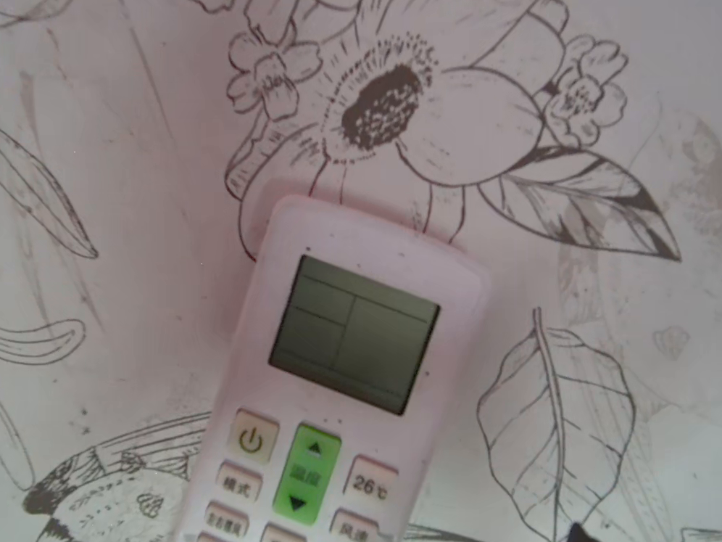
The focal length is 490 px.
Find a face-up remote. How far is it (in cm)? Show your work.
Location: (362, 315)
Endpoints: (198, 456), (408, 521)
Apparent span = √((408 − 198)² + (521 − 456)²) = 220 px
Actual span ≈ 5.4 cm
Distance from the camera = focal length × actual span / apparent span = 490 × 5.4 / 220 = 12.0 cm
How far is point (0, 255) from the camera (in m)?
0.143
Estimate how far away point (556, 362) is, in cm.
12.9
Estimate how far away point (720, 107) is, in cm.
12.0
